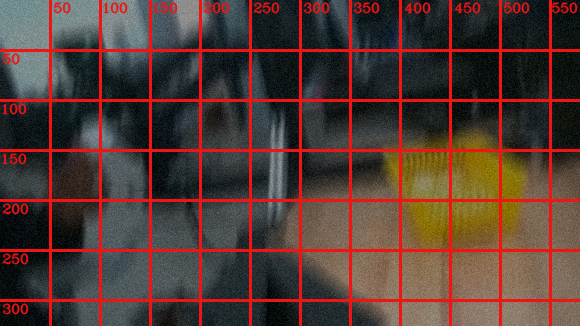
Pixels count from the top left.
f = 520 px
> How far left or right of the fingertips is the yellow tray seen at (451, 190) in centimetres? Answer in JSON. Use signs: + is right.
{"right_cm": 21.1}
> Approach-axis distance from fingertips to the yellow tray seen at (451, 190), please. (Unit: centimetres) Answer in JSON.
{"result_cm": 36.3}
